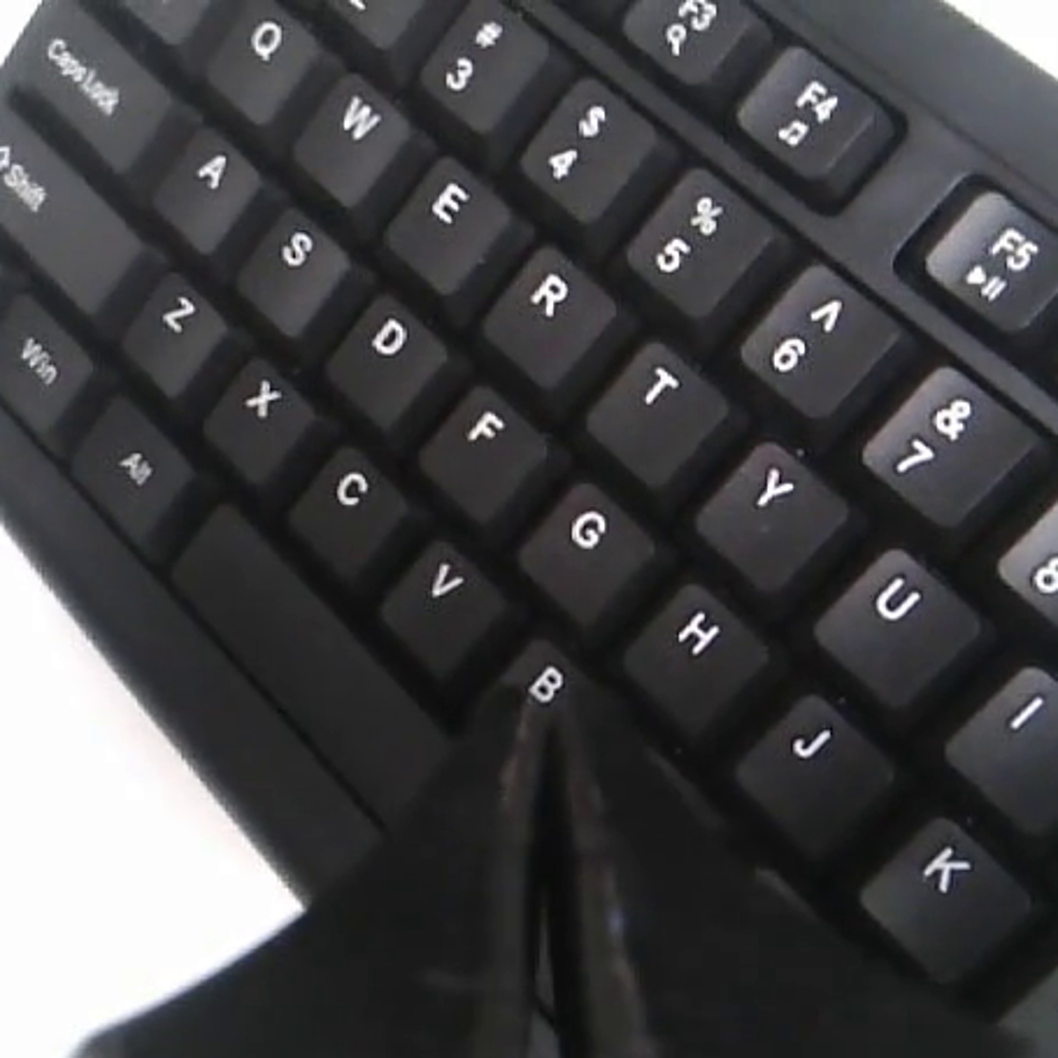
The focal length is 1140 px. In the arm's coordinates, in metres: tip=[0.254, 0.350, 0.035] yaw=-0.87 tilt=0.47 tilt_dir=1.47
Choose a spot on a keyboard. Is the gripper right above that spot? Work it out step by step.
Keyboard: pixel (749, 366)
Going straight down, the gripper lands at: (614, 774)
Offset right in the image ≈ 0.016 m
Offset up in the image ≈ 0.052 m
Image right, in the arm's axes = (cos(yaw), sin(yaw)) = (cos(-0.87), sin(-0.87)) = (0.645, -0.764)
Image up, in the arm's axes = (-sin(yaw), cos(yaw)) = (0.764, 0.645)
Move = offset right × image right + offset up × image up = 0.016 × (0.645, -0.764) + 0.052 × (0.764, 0.645) = (0.050, 0.021) m
Goal = tip + move = (0.254, 0.350) + (0.050, 0.021) = (0.304, 0.371) m
Distance to move = √(0.050² + 0.021²) = 0.054 m
Lined up (within 0.02 m)? 0.054 ≥ 0.02, so no
